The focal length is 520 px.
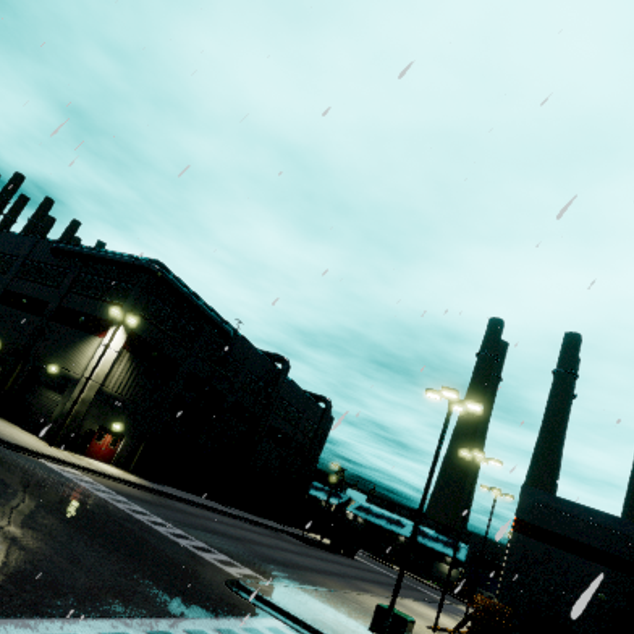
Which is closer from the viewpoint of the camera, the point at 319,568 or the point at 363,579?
the point at 319,568

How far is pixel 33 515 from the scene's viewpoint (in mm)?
15835

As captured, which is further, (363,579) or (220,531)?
(363,579)

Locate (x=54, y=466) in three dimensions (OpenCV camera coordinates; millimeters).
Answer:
(-14326, 8044, 27723)

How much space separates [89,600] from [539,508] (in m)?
36.7

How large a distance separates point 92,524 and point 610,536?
3511 centimetres

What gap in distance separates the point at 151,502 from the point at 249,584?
14.6 m

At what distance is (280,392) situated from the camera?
181 feet

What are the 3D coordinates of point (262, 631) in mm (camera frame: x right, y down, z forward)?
(-1599, 8828, 15074)

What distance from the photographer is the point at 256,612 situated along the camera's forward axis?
55.5 feet

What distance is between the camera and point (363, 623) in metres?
22.1

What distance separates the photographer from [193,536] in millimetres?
26162

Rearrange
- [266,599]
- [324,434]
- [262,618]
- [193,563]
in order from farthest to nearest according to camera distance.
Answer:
[324,434]
[193,563]
[266,599]
[262,618]

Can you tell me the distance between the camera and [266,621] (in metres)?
16.3

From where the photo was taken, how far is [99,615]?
10.6m

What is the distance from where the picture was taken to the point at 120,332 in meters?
37.1

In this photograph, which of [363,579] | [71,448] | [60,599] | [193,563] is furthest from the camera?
[363,579]

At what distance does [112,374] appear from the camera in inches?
1477

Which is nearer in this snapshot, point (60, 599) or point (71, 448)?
point (60, 599)

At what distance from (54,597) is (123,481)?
1011 inches

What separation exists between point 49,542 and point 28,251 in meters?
39.5

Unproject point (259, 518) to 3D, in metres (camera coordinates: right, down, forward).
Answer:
(-6.47, 21.65, 57.14)

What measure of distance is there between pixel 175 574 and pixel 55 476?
37.7 feet
